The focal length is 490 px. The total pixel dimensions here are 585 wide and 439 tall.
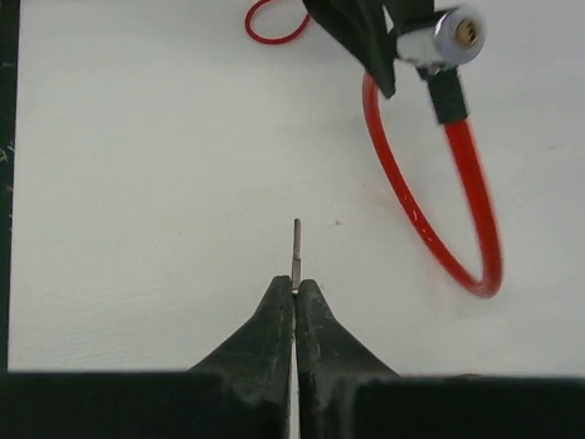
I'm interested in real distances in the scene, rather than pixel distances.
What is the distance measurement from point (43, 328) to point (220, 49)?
1.039ft

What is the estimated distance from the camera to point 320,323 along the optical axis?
0.10 m

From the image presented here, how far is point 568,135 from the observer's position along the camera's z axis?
50.3 centimetres

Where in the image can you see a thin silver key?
[296, 253]

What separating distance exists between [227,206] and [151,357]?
13.8 centimetres

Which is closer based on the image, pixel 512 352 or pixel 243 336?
pixel 243 336

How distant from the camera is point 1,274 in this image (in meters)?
0.38

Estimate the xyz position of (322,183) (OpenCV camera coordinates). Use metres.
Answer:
(0.027, -0.033, 0.445)

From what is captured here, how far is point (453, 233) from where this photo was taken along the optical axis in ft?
1.42

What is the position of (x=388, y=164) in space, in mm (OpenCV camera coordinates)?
(88, -51, 454)

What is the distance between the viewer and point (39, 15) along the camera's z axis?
513 millimetres

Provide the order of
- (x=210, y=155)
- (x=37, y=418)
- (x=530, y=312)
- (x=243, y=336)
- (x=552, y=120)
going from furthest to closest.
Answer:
(x=552, y=120) → (x=210, y=155) → (x=530, y=312) → (x=243, y=336) → (x=37, y=418)

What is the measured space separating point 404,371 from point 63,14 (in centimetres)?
48.4

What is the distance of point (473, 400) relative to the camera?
3.3 cm

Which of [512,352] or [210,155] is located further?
[210,155]

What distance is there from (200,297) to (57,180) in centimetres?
16.4

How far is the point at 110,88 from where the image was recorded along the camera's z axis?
475mm

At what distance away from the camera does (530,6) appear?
0.60m
